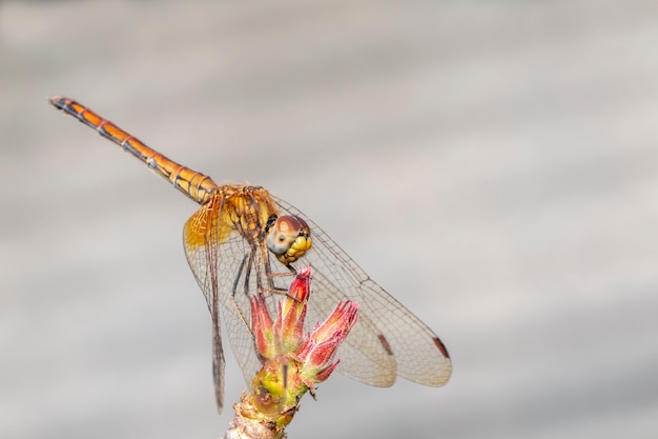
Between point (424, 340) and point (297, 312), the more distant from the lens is point (424, 340).
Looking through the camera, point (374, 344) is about 108 mm away.
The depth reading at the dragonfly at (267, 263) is 109 mm.
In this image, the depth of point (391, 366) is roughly 108 mm.
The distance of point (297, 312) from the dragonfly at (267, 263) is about 28 mm.
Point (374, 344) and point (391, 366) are 3 mm apart.
